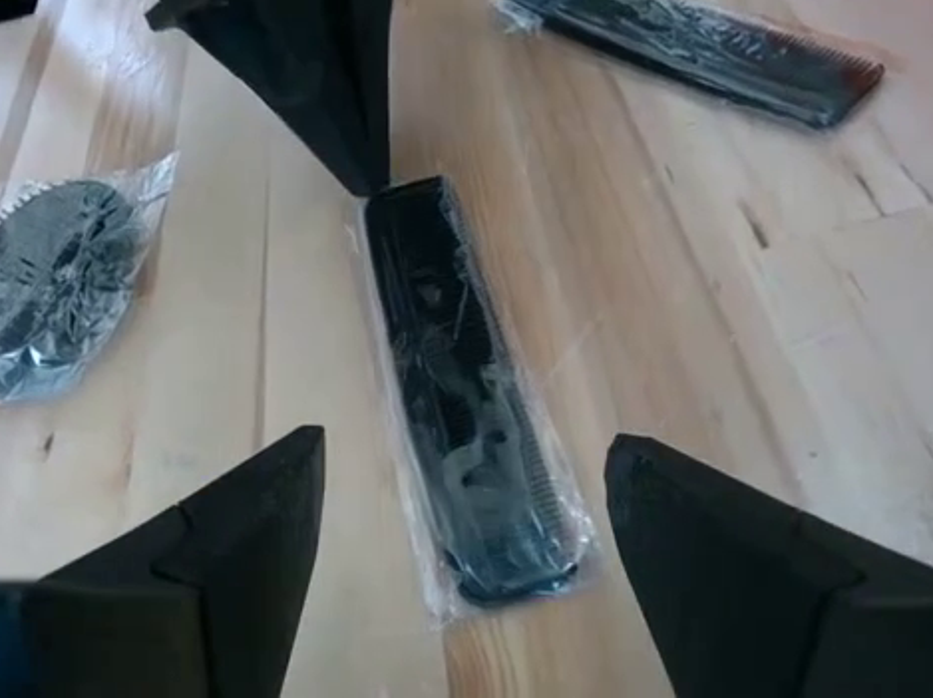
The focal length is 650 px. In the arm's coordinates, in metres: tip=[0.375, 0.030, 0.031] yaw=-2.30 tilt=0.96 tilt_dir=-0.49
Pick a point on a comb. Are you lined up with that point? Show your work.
Comb: at (504, 535)
Going straight down, the gripper lands at: (514, 523)
Error right in the picture ≈ -0.002 m
Error up in the picture ≈ -0.003 m
Picture right, in the arm's axes = (cos(yaw), sin(yaw)) = (cos(-2.30), sin(-2.30)) = (-0.666, -0.746)
Picture up, in the arm's axes = (-sin(yaw), cos(yaw)) = (0.746, -0.666)
Move = error right · picture right + error up · picture up = -0.002 · (-0.666, -0.746) + (-0.003) · (0.746, -0.666) = (-0.001, 0.003) m
Goal = tip + move = (0.375, 0.030) + (-0.001, 0.003) = (0.374, 0.033) m
Distance to move = √((-0.001)² + 0.003²) = 0.003 m
Lined up (within 0.02 m)? 0.003 < 0.02, so yes
